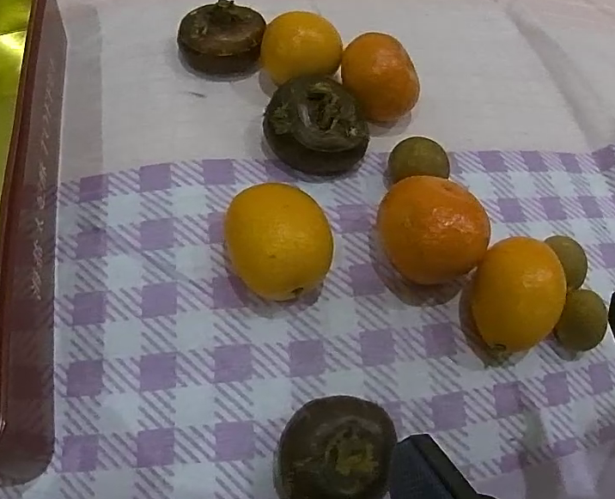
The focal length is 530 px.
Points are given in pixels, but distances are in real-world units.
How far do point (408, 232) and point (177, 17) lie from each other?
182mm

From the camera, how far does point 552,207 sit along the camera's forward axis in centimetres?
24.6

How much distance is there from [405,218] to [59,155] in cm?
15.0

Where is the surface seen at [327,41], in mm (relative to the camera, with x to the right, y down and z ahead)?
(13, -96, 234)

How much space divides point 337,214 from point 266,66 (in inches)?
3.14

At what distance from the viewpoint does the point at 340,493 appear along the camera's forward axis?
5.88 inches

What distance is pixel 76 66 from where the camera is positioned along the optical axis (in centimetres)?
24.4

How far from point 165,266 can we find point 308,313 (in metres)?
0.057

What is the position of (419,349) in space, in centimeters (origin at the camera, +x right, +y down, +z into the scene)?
(4.4, 3.7, 19.8)

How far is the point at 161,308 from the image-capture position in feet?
0.616

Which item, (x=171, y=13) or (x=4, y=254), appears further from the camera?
(x=171, y=13)

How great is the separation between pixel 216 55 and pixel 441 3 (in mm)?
169

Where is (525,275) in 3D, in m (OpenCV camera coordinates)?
(0.081, 0.008, 0.182)

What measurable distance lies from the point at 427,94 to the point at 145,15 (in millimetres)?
160

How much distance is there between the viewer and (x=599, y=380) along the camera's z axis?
206 mm

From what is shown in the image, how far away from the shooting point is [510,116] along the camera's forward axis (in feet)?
0.892

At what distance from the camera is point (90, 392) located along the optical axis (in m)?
0.169

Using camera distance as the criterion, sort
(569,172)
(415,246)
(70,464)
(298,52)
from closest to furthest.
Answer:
(70,464) → (415,246) → (298,52) → (569,172)

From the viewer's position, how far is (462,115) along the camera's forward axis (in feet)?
0.868

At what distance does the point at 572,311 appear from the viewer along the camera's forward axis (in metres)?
0.198

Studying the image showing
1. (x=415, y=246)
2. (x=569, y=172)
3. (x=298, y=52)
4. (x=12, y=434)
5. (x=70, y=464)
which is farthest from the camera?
(x=569, y=172)

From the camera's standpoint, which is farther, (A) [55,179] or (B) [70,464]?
(A) [55,179]

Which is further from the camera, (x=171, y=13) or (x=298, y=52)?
(x=171, y=13)
